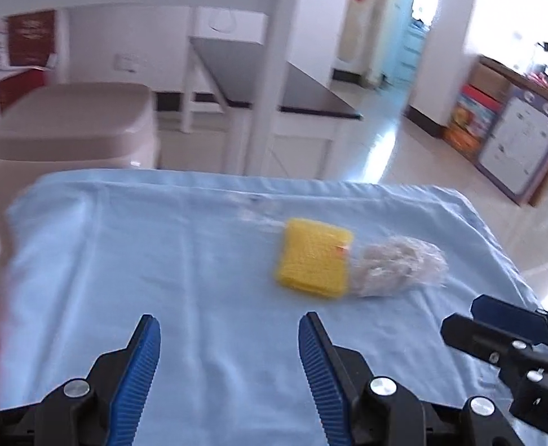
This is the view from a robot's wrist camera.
- estimated depth of point (x=181, y=372) (meters): 0.2
- point (x=181, y=58) → point (x=198, y=380) length (meters): 1.7
- 3D distance between point (x=181, y=372) and point (x=47, y=167) (meters): 0.4
- point (x=423, y=120) distance from lens (meters): 2.5
